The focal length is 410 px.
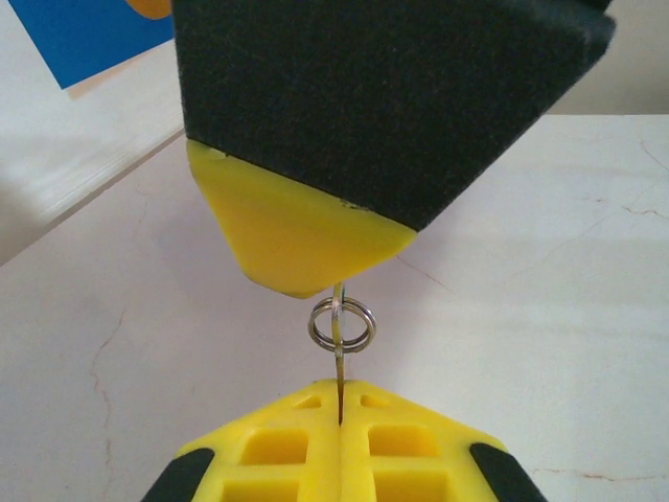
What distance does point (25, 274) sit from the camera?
443mm

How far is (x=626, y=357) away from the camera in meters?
0.25

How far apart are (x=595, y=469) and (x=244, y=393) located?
0.687 feet

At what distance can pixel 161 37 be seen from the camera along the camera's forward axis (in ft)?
2.13

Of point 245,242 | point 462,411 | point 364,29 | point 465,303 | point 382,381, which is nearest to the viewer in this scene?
point 364,29

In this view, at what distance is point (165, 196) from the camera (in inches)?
20.66

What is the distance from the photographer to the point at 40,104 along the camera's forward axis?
50.5 centimetres

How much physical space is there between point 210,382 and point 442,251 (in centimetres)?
21.3

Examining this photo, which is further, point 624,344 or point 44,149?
point 44,149

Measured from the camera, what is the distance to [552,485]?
0.21 meters

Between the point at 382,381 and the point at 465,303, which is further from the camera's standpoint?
the point at 465,303

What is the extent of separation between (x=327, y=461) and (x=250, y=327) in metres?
0.28

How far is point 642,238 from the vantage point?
12.68 inches

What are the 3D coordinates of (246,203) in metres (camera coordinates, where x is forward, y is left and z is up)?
(0.061, 0.013, 0.007)

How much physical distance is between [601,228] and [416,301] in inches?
6.75

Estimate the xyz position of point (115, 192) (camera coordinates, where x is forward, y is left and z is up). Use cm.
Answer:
(55.6, 29.9, 7.8)

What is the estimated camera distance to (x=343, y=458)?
61 mm

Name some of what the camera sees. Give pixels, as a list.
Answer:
- steel split ring (342, 324)
- key (340, 366)
